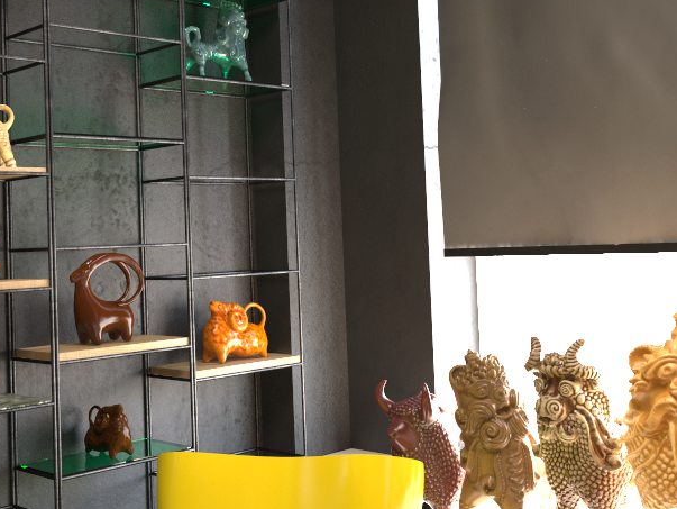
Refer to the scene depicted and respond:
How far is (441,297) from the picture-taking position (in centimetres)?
368

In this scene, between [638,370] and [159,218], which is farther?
[159,218]

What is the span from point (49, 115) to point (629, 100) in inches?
69.1

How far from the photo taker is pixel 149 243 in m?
3.51

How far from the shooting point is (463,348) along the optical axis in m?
3.76

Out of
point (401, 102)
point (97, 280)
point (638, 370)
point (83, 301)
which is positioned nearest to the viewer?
point (638, 370)

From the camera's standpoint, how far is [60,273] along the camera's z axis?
326cm

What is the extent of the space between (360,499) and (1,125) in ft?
5.01

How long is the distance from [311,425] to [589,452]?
1489 millimetres

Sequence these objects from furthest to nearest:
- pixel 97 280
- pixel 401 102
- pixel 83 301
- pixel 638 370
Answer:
pixel 401 102, pixel 97 280, pixel 83 301, pixel 638 370

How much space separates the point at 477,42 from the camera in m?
3.44

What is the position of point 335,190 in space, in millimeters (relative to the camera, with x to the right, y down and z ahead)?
(-13, -254, 3914)

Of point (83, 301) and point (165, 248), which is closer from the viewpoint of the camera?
point (83, 301)

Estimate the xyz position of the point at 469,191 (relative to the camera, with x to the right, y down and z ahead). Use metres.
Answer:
(0.46, -0.22, 3.49)

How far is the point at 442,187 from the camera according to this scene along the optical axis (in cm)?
357

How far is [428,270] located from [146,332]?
1.03 meters

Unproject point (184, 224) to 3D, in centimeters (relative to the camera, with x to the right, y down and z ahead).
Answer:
(-56, -11, 362)

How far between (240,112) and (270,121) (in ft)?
0.42

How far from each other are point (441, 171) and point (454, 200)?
0.12 meters

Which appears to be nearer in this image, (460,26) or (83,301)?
(83,301)

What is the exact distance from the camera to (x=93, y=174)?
3348mm

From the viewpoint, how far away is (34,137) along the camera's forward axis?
118 inches

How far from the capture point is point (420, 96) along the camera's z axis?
363cm
